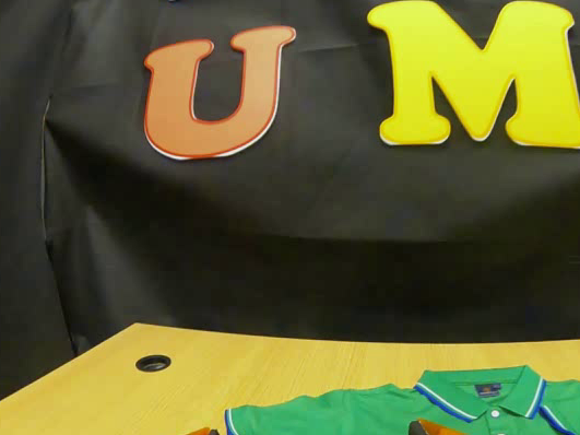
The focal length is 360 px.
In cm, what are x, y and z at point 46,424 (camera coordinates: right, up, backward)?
(-28.9, -25.6, -26.0)

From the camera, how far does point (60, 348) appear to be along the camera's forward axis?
0.657 metres

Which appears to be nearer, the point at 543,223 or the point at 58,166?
the point at 543,223

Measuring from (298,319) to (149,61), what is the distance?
59.6 centimetres

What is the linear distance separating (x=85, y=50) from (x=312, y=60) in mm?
497

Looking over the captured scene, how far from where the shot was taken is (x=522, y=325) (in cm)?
46.7

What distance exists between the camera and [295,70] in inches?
19.71

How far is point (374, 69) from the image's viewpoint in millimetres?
474

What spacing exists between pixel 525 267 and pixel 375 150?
316 millimetres

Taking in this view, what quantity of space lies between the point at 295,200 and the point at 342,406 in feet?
1.094

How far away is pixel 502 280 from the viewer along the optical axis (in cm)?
46.8

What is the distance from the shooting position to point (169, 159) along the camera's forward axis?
573mm

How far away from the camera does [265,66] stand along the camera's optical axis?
510mm

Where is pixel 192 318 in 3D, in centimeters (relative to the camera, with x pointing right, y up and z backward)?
(-18.8, -21.4, -62.3)

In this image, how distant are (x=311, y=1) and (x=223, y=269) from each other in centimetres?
54.1

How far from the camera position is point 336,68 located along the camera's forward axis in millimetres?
486

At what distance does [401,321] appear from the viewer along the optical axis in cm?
52.0

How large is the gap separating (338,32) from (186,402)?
0.616 metres

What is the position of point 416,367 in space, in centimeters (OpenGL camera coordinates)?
(16.6, -22.3, -40.0)

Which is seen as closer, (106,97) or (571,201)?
(571,201)
